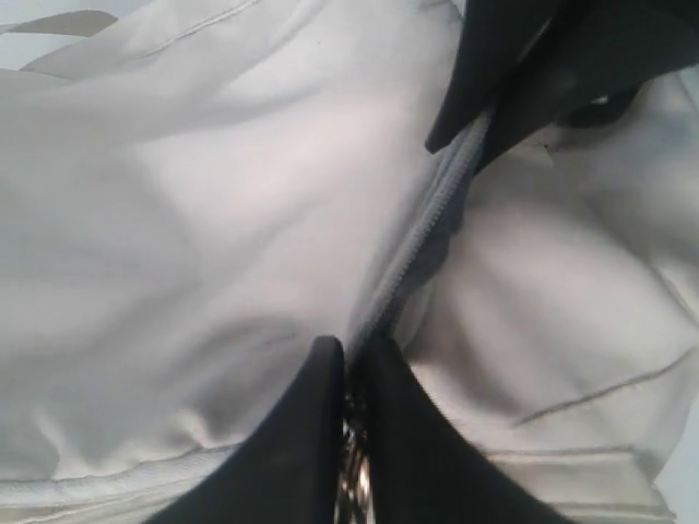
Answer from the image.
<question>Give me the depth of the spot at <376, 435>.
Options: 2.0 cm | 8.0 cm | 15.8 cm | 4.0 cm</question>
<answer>8.0 cm</answer>
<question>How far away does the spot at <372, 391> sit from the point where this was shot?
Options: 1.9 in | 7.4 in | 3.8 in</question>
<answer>3.8 in</answer>
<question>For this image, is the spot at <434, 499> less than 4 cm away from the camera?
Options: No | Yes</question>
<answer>No</answer>
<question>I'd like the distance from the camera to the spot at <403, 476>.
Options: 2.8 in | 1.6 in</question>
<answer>2.8 in</answer>
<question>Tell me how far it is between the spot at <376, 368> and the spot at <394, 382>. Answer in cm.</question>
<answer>0.7 cm</answer>
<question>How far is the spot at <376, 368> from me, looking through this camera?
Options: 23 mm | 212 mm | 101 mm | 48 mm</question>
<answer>101 mm</answer>
